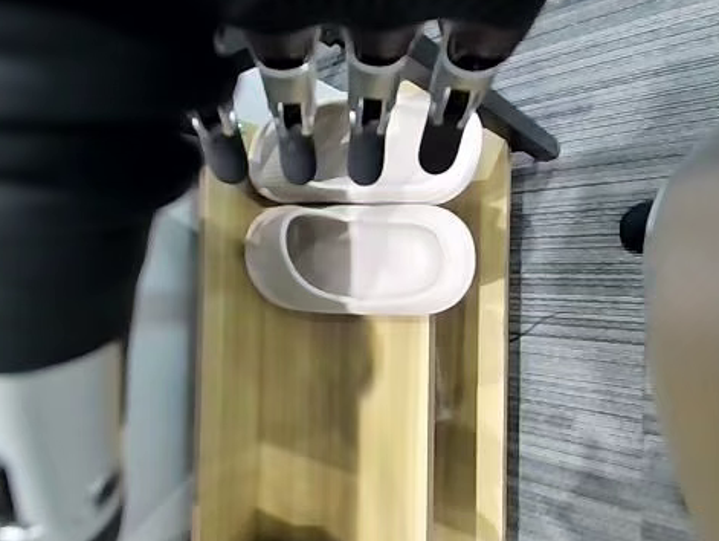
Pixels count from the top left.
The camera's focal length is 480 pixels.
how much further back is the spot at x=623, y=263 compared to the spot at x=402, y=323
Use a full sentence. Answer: The depth of the spot at x=623, y=263 minus the depth of the spot at x=402, y=323 comes out to 18.3 centimetres.
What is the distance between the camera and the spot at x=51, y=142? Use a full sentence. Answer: From the lens, the spot at x=51, y=142 is about 4.8 centimetres away.
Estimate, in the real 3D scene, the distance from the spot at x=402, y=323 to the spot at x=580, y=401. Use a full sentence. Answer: The direct distance between the spot at x=402, y=323 and the spot at x=580, y=401 works out to 34.7 centimetres.
